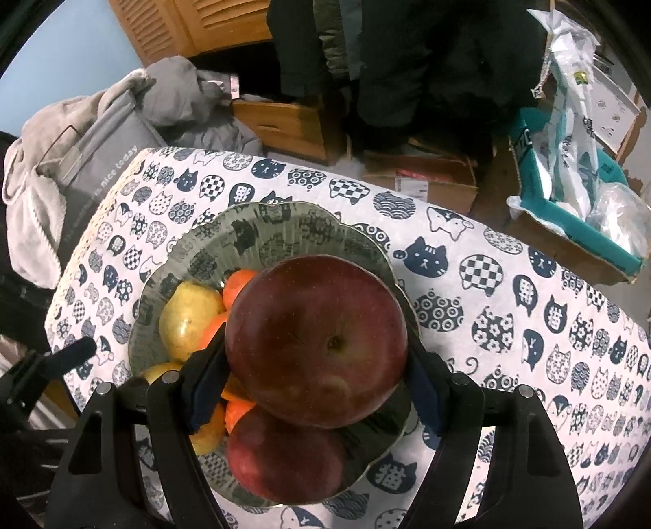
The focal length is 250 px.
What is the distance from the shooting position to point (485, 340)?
6.06 inches

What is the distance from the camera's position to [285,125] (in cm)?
65.6

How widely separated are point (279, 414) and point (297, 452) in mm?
37

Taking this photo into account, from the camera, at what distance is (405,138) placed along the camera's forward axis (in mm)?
595

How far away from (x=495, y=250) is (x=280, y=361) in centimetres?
20.1

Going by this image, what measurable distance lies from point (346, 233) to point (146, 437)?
0.976 ft

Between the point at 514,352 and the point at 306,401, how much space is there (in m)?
0.175

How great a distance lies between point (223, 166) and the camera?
0.937 feet

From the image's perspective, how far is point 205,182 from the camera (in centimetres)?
28.9

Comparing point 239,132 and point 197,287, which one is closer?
point 197,287

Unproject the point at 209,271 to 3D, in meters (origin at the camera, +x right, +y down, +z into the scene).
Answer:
(-0.111, 0.009, 0.251)

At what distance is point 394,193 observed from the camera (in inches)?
9.02

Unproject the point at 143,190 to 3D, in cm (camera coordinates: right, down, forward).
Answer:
(-26.6, -11.3, 31.2)

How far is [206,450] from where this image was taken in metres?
0.137

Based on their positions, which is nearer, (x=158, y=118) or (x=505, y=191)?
(x=505, y=191)

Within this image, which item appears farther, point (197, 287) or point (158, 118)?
point (158, 118)

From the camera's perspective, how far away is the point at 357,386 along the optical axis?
8.0 cm

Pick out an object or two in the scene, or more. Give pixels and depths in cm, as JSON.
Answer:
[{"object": "bowl", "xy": [284, 228], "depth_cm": 24.1}, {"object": "tablecloth", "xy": [529, 293], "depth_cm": 16.0}, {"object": "dark red apple", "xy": [317, 340], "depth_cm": 8.2}, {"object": "cardboard box", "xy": [422, 179], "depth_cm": 49.7}]
